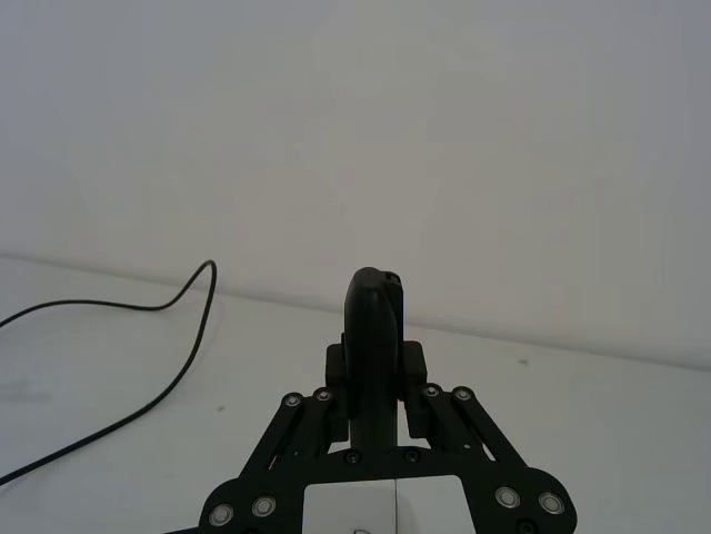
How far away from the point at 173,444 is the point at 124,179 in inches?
13.17

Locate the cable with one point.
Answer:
[212,290]

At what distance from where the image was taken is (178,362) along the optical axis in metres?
0.37

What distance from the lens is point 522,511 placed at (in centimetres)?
9.8

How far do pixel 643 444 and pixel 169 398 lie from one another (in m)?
0.36

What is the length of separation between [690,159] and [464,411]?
327 millimetres

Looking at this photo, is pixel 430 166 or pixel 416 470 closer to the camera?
pixel 416 470

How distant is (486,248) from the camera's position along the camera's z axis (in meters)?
0.43

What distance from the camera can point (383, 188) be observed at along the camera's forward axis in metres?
0.43

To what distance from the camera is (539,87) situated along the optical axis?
35.1cm

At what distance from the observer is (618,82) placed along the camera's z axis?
333 millimetres

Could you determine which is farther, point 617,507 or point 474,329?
point 474,329

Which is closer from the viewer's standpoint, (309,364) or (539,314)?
(309,364)

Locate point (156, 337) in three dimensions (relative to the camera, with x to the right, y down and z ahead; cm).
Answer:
(-18.5, 6.5, 39.9)

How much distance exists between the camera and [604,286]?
0.41 m

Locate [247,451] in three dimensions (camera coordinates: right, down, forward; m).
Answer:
(-0.076, 0.126, 0.298)

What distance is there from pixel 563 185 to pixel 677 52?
0.12 m

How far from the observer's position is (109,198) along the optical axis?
518 millimetres
